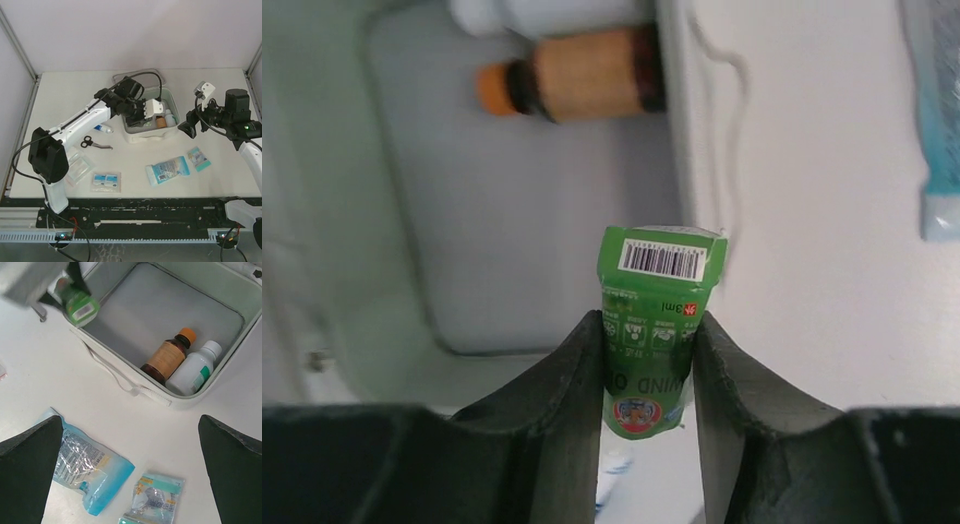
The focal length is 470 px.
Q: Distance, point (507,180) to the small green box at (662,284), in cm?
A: about 21.6 cm
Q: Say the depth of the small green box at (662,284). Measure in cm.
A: about 11.9 cm
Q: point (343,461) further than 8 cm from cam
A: no
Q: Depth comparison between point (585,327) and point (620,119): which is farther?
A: point (620,119)
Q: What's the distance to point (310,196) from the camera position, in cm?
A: about 28.4 cm
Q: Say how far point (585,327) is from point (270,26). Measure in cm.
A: about 26.5 cm
